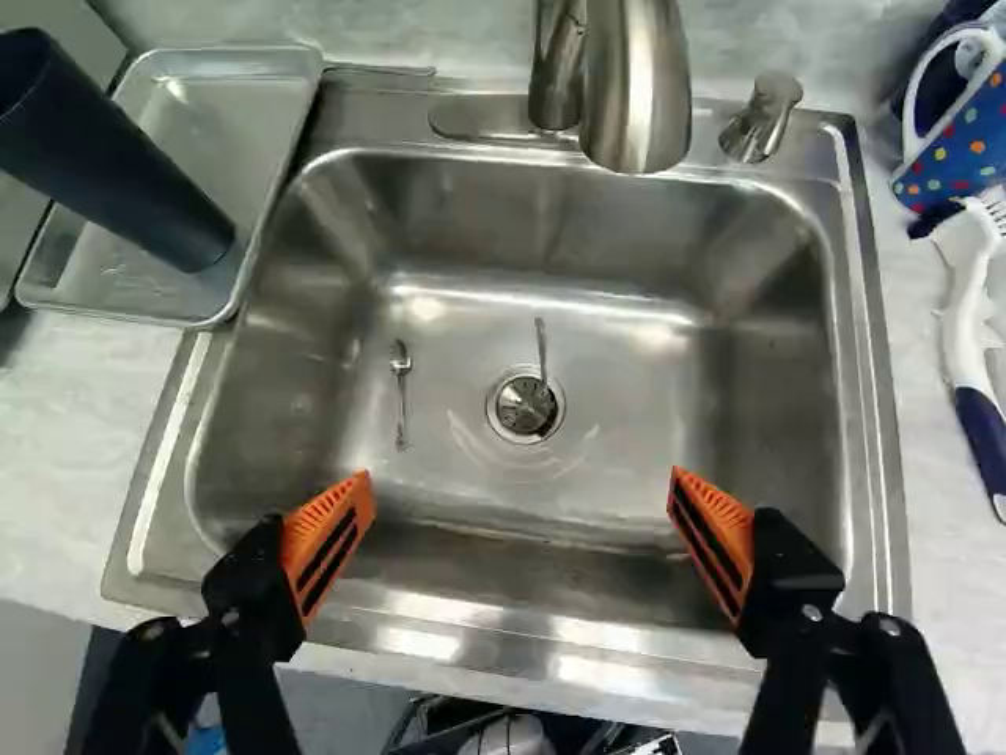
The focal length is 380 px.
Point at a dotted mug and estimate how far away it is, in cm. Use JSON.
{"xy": [934, 165], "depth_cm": 31.5}
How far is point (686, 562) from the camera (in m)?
0.434
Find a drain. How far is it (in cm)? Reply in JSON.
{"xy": [525, 412], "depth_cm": 54.5}
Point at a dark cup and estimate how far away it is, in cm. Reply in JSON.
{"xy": [159, 216], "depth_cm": 29.4}
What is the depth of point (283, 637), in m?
0.117
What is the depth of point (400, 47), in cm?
40.2
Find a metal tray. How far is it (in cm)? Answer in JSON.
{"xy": [225, 109], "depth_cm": 40.8}
